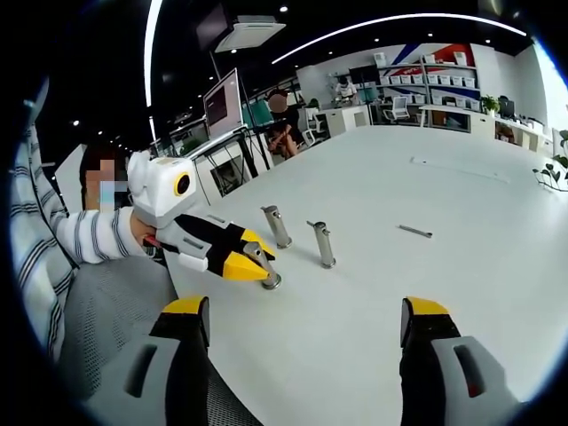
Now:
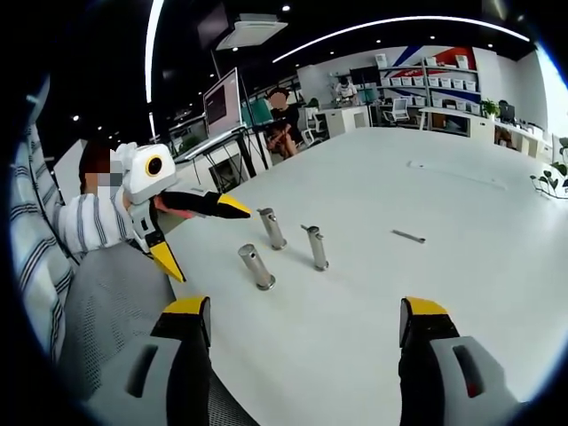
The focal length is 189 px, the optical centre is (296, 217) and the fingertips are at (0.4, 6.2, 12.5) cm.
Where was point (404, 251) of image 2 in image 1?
[410, 246]
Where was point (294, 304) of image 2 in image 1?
[301, 303]
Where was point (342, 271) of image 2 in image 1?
[348, 268]
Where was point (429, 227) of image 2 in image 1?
[434, 222]
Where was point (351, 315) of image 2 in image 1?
[358, 313]
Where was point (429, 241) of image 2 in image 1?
[436, 236]
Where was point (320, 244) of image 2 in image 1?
[327, 240]
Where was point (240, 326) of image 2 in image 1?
[245, 326]
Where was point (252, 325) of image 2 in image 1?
[258, 325]
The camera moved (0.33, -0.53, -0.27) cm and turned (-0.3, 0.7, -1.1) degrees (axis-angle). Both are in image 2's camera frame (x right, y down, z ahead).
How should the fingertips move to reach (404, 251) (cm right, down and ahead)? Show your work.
In image 1: (410, 246)
Lens distortion: too large to triangulate
Estimated depth ≈ 21.9 cm
Right of the camera ≈ 14.5 cm
Down from the camera ≈ 4.5 cm
From the fingertips = (right, down, depth) - fingertips = (14.5, 4.5, 21.9) - (0.4, 6.2, 12.5) = (14.1, -1.7, 9.4) cm
Would the fingertips close on that exact spot? no
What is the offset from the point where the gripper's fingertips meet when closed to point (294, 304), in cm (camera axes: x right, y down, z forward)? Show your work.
In image 1: (301, 303)
Lens distortion: small
Corrected for the turn = (301, 303) rotated by (0.3, -0.7, 1.1) degrees = (297, 302)
Shift in x = 297 - 294 = 3 px, too small to triangulate
Estimated depth ≈ 20.1 cm
Right of the camera ≈ -0.2 cm
Down from the camera ≈ 10.1 cm
From the fingertips = (right, down, depth) - fingertips = (-0.2, 10.1, 20.1) - (0.4, 6.2, 12.5) = (-0.6, 3.9, 7.6) cm
Would the fingertips close on that exact spot? no
